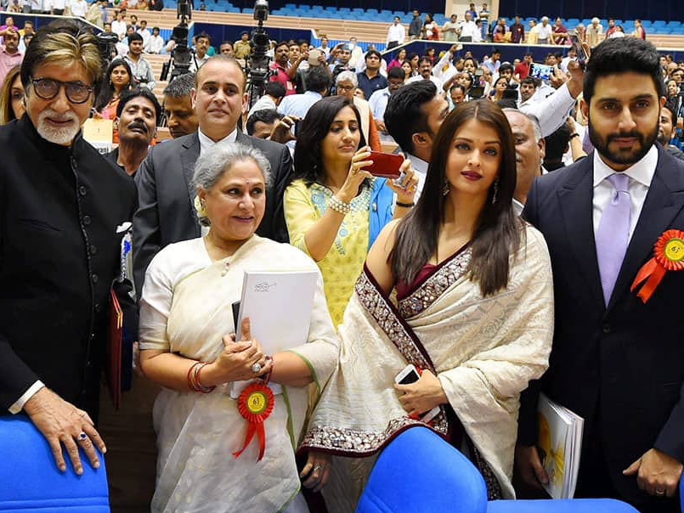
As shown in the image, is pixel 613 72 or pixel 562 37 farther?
pixel 562 37

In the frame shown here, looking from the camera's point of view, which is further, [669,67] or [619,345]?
[669,67]

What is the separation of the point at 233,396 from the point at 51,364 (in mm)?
440

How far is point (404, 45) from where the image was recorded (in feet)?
56.6

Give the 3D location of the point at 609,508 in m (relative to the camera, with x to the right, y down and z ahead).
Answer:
(0.56, 0.52, 1.61)

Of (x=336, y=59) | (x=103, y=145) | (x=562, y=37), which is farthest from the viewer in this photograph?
(x=562, y=37)

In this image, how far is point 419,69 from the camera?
471 inches

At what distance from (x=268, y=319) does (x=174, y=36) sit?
531 centimetres

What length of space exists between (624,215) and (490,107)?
0.42 metres

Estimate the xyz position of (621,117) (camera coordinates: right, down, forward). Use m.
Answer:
(0.67, -0.33, 1.85)

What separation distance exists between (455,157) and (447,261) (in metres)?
0.27

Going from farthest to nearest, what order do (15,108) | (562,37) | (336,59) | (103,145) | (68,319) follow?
1. (562,37)
2. (336,59)
3. (103,145)
4. (15,108)
5. (68,319)

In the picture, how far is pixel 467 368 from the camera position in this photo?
6.13ft

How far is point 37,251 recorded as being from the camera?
5.67ft

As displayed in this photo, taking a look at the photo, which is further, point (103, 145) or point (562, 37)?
point (562, 37)

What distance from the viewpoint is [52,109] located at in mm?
1756

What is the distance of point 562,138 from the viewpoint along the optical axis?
12.7ft

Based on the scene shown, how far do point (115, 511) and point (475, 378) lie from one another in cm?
123

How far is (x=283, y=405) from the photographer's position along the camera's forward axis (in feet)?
6.57

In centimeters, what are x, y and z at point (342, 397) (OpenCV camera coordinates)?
(0, 37, 201)

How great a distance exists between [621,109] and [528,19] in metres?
24.4

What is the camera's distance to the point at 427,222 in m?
2.01

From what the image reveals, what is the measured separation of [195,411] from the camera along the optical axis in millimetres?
1942
